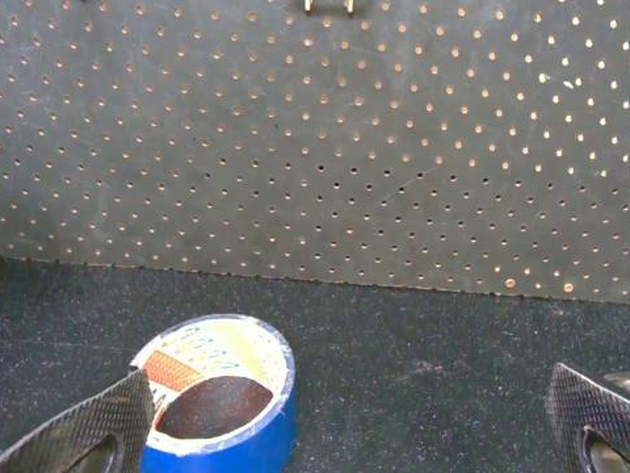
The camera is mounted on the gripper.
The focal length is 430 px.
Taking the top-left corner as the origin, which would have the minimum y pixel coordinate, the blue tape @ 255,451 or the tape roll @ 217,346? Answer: the tape roll
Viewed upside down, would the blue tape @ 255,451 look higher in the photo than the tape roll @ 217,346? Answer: yes
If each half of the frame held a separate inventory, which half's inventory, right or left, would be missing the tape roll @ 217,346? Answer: right
